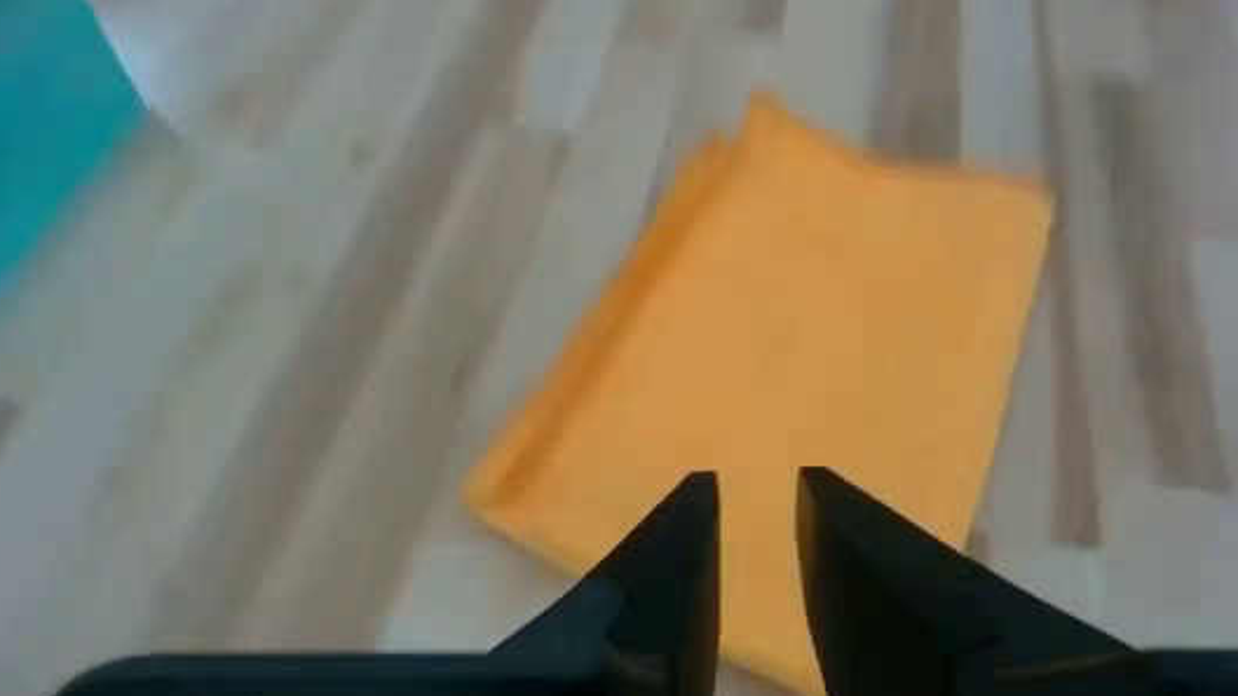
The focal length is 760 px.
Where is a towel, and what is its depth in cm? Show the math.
Pixel: (793, 340)
Opposite edges: (614, 275), (984, 479)
Size in the image = sqrt((984 - 614)**2 + (479 - 275)**2) = 423 px
Physical size ~ 15.8 cm
Distance = focal length * physical size / size in the image = 760 * 15.8 / 423 = 28.4 cm
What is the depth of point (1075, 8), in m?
0.378
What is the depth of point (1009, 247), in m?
0.303
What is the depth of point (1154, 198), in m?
0.312
